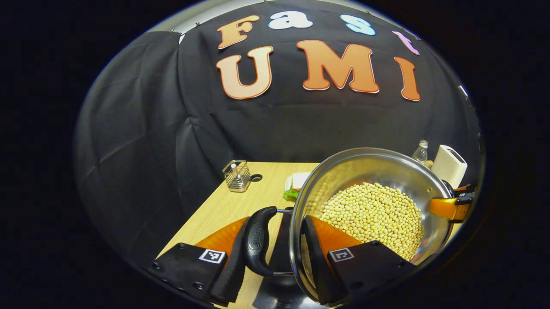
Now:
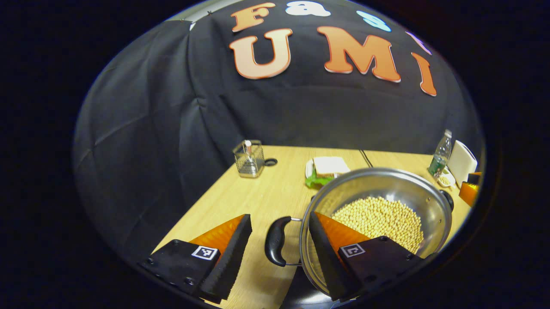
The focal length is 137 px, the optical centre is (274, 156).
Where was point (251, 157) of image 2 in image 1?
[238, 174]
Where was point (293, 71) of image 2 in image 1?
[274, 91]
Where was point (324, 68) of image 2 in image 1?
[302, 86]
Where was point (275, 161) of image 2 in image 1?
[260, 176]
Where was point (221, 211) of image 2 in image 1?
[215, 220]
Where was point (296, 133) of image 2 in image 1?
[280, 149]
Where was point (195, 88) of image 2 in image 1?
[187, 107]
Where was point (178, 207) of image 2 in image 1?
[178, 218]
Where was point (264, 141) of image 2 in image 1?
[252, 158]
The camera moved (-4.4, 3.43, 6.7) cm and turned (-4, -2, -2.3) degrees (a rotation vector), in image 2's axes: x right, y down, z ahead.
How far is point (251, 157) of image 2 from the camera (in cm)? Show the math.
Same point in image 1: (238, 174)
Lens distortion: small
With the camera's turn undone = (238, 174) rotated by (4, 2, 2.3) degrees = (243, 163)
Disparity in x = 243 - 251 = -8 px, too small to triangulate
Depth by eye ≈ 40.3 cm
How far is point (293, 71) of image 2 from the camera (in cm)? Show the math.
Same point in image 1: (274, 91)
Lens distortion: too large to triangulate
Depth by eye ≈ 47.7 cm
